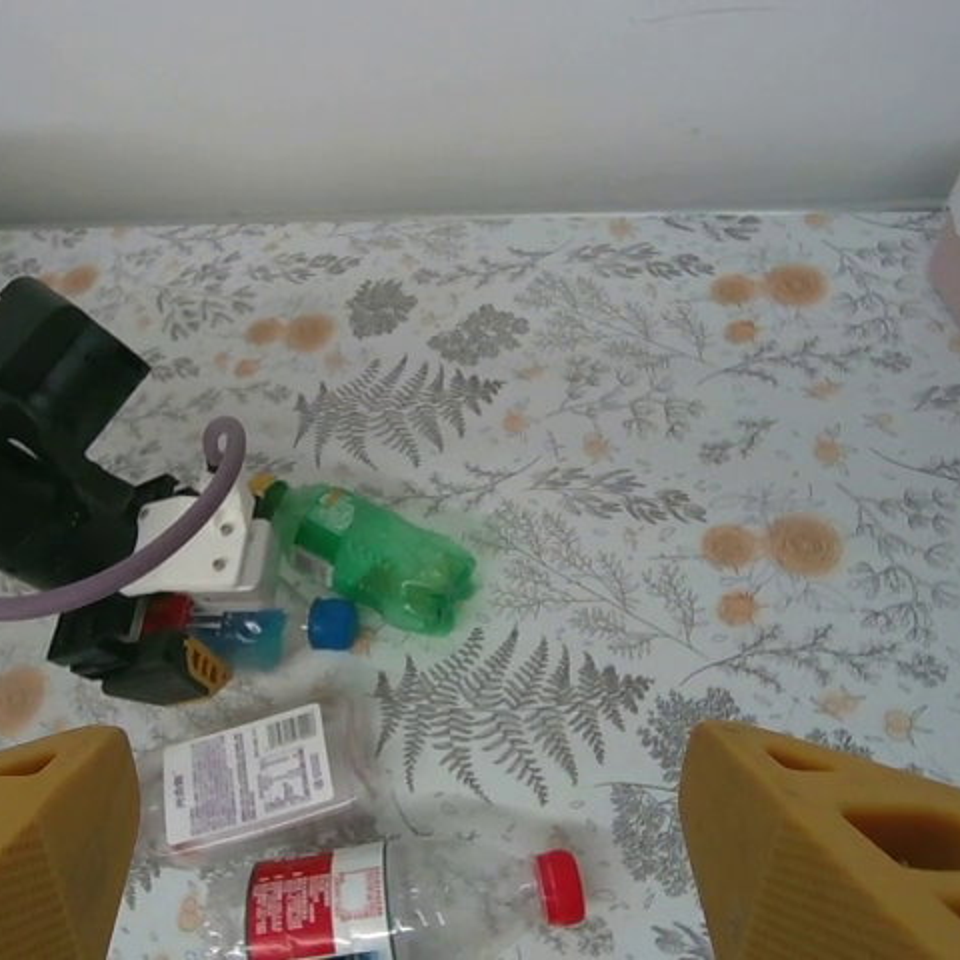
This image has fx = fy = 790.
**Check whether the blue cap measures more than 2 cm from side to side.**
Yes

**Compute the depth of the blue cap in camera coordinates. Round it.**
46 cm

